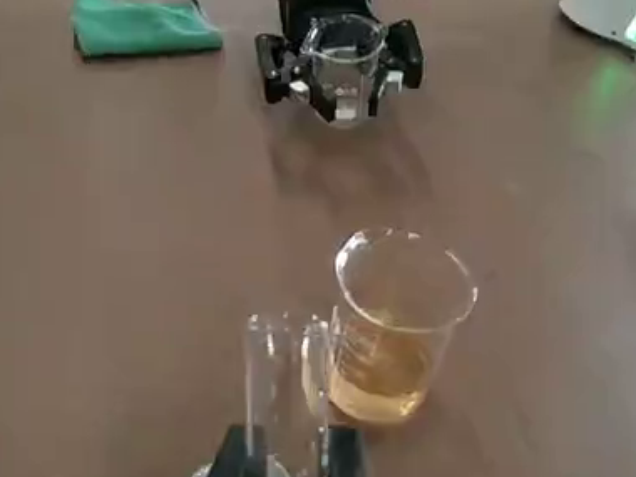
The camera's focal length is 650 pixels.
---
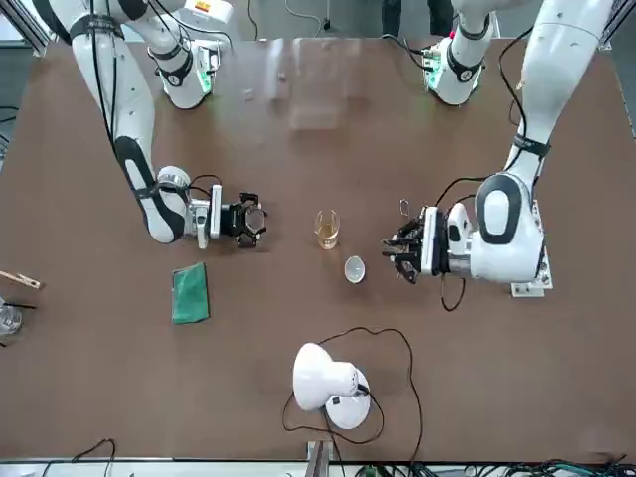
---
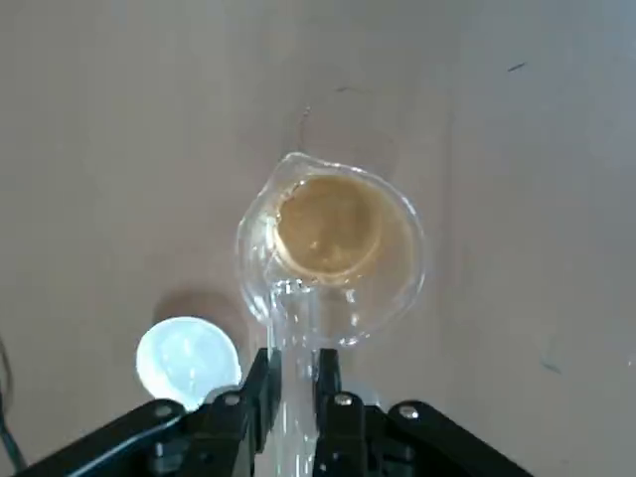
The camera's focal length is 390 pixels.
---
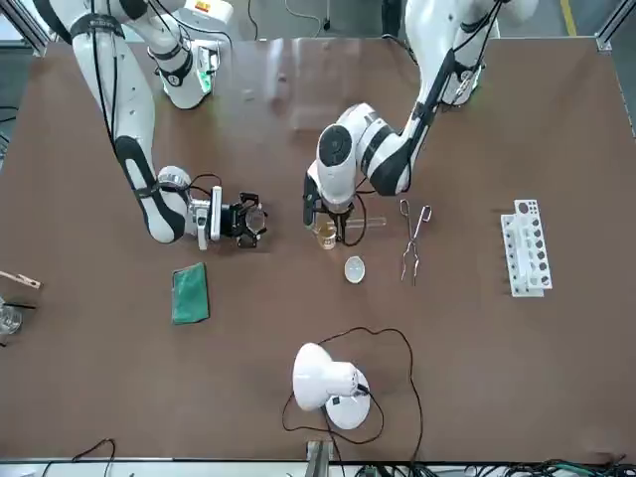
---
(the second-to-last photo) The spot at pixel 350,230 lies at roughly 237 millimeters from the camera.
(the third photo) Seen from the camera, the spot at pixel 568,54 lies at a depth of 227 millimeters.
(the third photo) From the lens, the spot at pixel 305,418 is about 132 millimeters away.
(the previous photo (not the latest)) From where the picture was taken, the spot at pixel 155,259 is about 256 millimeters away.
